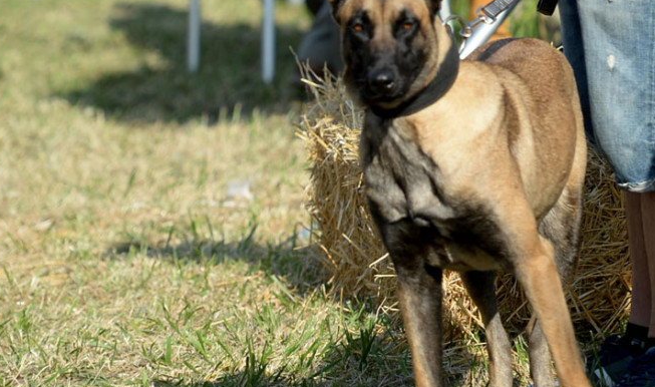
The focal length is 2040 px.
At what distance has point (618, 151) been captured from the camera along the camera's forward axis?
5.71 metres

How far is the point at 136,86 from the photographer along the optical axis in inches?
635

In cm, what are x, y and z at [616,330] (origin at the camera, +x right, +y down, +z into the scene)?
(97, 46, 686)

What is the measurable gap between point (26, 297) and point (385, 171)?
134 inches

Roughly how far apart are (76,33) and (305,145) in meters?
12.8

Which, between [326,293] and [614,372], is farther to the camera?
[326,293]

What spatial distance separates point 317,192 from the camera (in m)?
7.81

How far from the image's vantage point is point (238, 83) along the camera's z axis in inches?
625

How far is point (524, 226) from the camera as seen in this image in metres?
4.95

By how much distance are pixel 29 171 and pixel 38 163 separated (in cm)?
27

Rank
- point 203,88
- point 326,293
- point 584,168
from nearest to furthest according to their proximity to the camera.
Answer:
point 584,168 < point 326,293 < point 203,88

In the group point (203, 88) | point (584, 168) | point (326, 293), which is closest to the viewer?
point (584, 168)

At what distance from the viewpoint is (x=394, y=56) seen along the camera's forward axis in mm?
4822

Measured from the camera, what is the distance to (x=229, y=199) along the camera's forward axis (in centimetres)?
1077

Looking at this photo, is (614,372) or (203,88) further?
(203,88)

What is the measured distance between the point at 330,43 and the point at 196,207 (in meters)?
3.00

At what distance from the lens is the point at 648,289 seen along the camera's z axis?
6.17 metres

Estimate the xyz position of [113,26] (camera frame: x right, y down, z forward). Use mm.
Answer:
(-2211, -1728, 21111)

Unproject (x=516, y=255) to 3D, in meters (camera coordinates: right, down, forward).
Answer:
(0.46, 0.15, 4.95)

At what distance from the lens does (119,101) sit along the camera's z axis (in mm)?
15119

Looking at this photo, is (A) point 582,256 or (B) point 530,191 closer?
(B) point 530,191

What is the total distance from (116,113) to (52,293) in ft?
20.5

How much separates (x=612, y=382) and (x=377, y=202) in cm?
129
